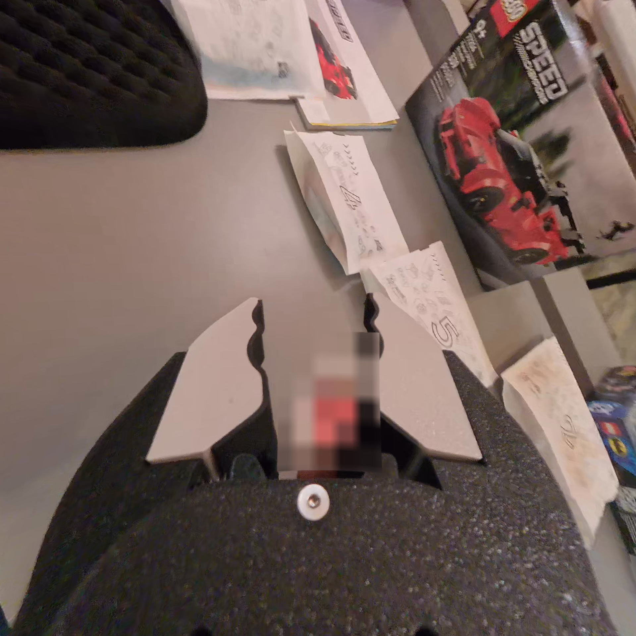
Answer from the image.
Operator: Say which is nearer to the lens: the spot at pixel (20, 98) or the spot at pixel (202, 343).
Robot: the spot at pixel (202, 343)
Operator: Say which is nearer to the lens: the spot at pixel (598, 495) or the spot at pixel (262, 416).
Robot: the spot at pixel (262, 416)
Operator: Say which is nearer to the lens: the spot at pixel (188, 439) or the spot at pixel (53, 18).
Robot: the spot at pixel (188, 439)
